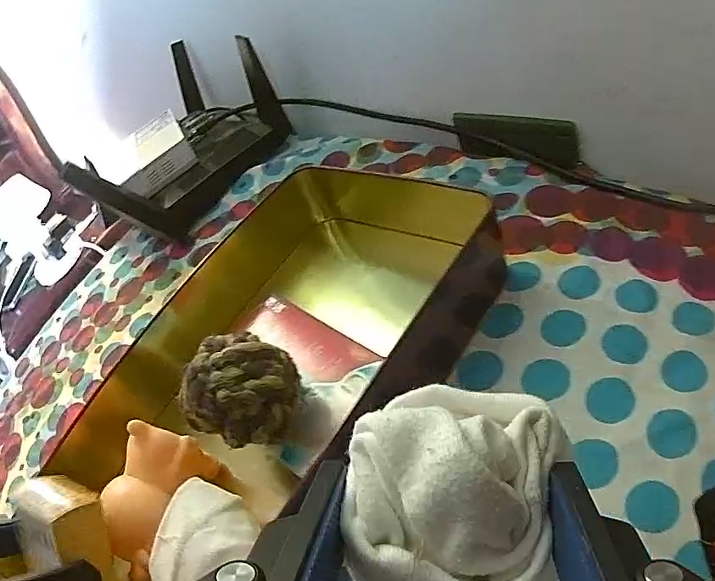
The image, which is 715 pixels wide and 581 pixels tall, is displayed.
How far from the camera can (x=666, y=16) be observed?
23.0 cm

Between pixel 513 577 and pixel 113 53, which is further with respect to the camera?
pixel 113 53

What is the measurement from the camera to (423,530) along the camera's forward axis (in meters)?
0.094

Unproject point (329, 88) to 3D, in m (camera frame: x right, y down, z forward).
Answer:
(-0.030, -0.185, 0.455)

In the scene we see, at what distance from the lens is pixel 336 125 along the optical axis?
0.475 m

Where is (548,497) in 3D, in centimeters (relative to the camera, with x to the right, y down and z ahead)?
(4.0, 4.4, 9.9)

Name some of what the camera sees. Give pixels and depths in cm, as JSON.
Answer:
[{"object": "spotted table", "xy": [618, 360], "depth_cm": 22.9}, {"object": "router", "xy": [186, 165], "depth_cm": 45.5}]

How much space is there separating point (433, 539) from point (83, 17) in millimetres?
805

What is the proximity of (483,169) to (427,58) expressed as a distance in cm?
9.8

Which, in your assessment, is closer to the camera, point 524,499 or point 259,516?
point 524,499

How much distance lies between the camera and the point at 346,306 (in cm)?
31.5

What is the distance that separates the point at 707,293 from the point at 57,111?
1.165 m

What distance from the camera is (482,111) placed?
1.222ft

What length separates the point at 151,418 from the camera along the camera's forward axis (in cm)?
30.2

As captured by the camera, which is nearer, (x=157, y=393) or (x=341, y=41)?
(x=157, y=393)

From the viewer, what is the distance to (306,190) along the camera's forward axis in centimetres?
35.3

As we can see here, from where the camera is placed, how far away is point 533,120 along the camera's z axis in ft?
1.130

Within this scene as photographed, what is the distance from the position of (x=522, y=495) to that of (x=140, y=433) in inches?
7.84
